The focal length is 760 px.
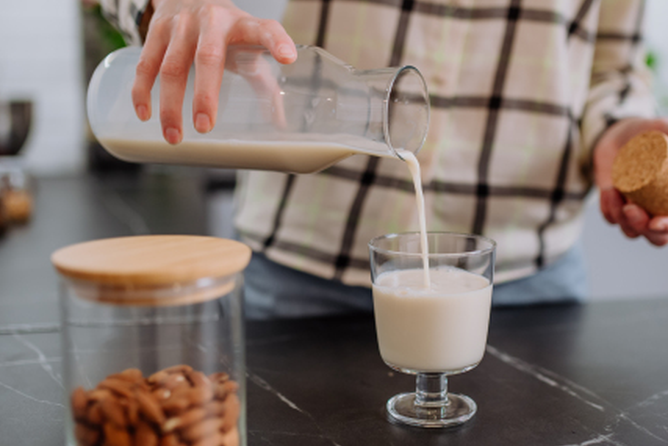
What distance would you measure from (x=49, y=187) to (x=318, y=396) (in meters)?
1.89

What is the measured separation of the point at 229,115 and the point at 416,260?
0.24 meters

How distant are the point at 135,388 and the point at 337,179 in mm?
595

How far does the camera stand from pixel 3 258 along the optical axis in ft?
4.78

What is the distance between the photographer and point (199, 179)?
2.29 meters

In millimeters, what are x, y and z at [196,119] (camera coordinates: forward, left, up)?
(681, 121, 91)

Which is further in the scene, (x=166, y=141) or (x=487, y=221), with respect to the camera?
(x=487, y=221)

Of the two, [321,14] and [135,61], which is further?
[321,14]

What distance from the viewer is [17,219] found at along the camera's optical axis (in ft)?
6.01

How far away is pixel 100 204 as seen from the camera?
6.59 feet

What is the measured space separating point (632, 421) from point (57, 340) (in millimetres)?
654

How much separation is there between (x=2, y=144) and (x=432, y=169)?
141 cm

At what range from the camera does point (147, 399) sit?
538 mm

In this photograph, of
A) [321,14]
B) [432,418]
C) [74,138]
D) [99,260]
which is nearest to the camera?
[99,260]

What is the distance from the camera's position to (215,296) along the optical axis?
1.84 feet

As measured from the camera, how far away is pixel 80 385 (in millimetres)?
571

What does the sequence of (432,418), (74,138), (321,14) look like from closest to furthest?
(432,418)
(321,14)
(74,138)

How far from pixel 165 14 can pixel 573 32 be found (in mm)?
647

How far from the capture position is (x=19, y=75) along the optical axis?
2614 mm

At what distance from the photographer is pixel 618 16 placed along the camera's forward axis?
47.1 inches

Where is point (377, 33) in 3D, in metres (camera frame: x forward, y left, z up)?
(1.07, -0.06, 0.27)

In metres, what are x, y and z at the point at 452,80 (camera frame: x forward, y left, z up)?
(1.10, -0.17, 0.21)

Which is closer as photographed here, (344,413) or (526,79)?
(344,413)
